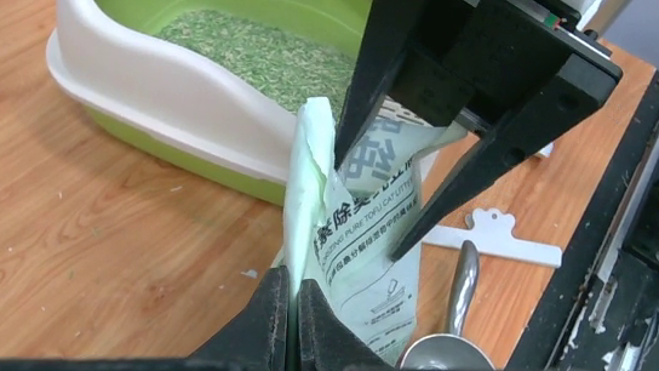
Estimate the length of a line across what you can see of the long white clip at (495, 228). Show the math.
Actual span ≈ 4.5 cm
Opposite edges: (491, 254), (499, 211)
Apparent span = √((499 − 491)² + (254 − 211)²) = 44 px
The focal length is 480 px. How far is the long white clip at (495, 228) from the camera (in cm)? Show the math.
Depth = focal length × actual span / apparent span = 480 × 4.5 / 44 = 49.1 cm
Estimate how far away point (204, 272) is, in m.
0.419
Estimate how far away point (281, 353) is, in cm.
8.8
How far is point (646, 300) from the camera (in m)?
0.469
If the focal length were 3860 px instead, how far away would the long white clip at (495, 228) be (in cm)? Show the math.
Depth = focal length × actual span / apparent span = 3860 × 4.5 / 44 = 394.8 cm
